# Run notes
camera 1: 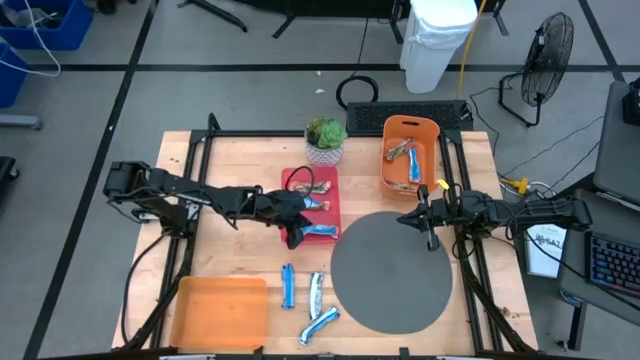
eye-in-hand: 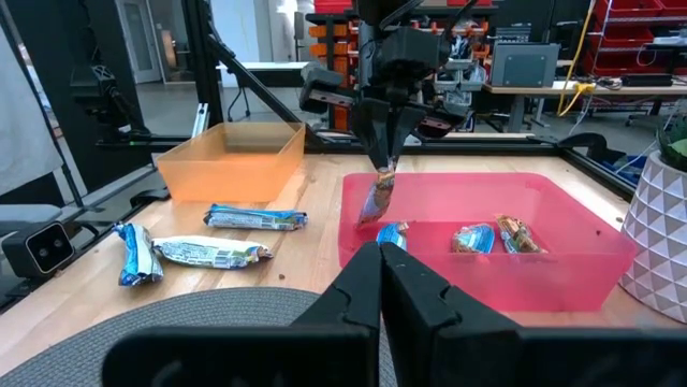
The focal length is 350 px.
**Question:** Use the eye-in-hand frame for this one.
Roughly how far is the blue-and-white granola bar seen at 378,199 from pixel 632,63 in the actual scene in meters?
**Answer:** 4.64

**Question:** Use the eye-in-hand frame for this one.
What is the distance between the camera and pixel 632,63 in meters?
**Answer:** 3.63

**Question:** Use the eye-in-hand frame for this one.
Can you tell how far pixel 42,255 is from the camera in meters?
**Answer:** 0.35

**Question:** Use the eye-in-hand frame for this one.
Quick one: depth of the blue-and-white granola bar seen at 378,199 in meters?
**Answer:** 0.37

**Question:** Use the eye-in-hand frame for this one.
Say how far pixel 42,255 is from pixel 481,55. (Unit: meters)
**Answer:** 2.28

